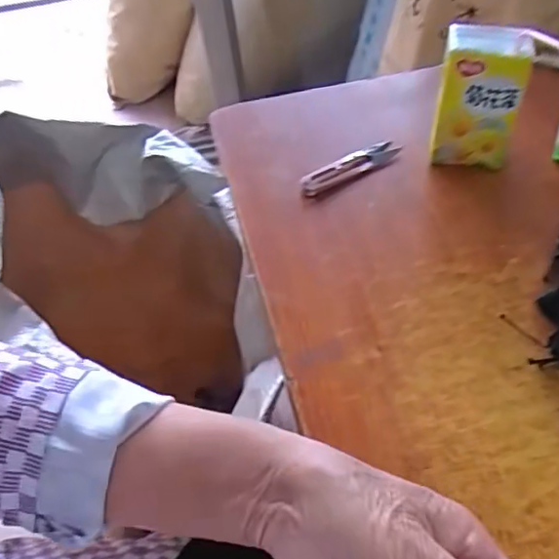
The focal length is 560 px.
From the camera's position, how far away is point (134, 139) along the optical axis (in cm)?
60.9

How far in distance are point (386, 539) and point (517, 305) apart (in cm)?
24.9

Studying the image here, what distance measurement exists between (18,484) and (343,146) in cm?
37.1

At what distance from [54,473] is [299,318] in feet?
0.65

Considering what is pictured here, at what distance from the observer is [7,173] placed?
60.4cm

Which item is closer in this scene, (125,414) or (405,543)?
(405,543)

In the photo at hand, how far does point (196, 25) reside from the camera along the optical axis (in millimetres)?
1308

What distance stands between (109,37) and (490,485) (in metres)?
1.52

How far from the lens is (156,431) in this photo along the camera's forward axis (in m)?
0.27

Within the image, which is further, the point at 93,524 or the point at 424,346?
the point at 424,346

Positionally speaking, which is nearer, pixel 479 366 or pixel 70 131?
pixel 479 366

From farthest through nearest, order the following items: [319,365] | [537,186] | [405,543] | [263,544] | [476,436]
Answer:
1. [537,186]
2. [319,365]
3. [476,436]
4. [263,544]
5. [405,543]

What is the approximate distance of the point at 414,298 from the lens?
0.42 metres

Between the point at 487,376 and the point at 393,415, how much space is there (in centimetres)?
7.3

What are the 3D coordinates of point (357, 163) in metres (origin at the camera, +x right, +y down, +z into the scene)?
(0.072, -0.104, 0.506)

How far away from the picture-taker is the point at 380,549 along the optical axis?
21.9 cm

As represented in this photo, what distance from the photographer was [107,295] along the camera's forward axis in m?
0.78

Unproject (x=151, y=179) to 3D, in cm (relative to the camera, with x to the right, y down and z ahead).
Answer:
(-13.3, -10.4, 61.3)

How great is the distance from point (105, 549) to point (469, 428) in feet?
0.94

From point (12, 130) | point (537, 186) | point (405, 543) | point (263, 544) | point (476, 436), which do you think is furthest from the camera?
point (12, 130)

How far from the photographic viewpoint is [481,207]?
0.47 meters

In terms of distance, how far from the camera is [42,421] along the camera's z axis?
0.913 ft

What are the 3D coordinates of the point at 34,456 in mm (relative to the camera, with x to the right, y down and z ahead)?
(-116, 85, 274)
